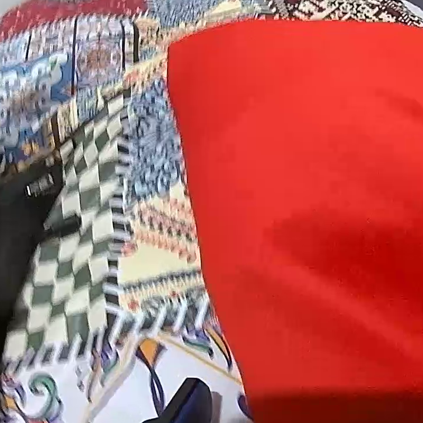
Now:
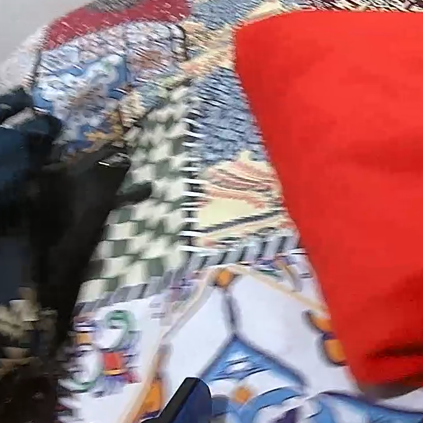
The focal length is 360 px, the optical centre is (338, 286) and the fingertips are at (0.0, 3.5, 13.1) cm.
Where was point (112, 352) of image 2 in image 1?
[39, 420]
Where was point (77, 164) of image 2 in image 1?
[6, 185]
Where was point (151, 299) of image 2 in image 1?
[76, 364]
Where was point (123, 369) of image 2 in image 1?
out of view
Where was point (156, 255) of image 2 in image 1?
[81, 310]
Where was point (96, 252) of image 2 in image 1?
[21, 298]
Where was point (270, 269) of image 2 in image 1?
[198, 341]
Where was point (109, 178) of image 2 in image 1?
[36, 206]
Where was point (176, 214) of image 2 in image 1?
[102, 259]
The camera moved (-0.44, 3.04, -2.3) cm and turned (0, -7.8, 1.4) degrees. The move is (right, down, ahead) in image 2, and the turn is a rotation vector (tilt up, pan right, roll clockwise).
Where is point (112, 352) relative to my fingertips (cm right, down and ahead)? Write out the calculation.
Match in image 1: (39, 420)
Lens distortion: too large to triangulate
Estimated depth ≈ 14.3 cm
Right of the camera ≈ -10.6 cm
Down from the camera ≈ 3.1 cm
From the fingertips = (right, down, depth) - fingertips = (-10.6, 3.1, 14.3) - (0.0, 3.5, 13.1) = (-10.6, -0.4, 1.2) cm
Between the fingers? no
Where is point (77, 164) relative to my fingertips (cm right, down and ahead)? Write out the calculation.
Match in image 1: (6, 185)
Lens distortion: too large to triangulate
Estimated depth ≈ 19.2 cm
Right of the camera ≈ -18.4 cm
Down from the camera ≈ -8.6 cm
From the fingertips = (right, down, depth) - fingertips = (-18.4, -8.6, 19.2) - (0.0, 3.5, 13.1) = (-18.4, -12.1, 6.1) cm
Between the fingers? no
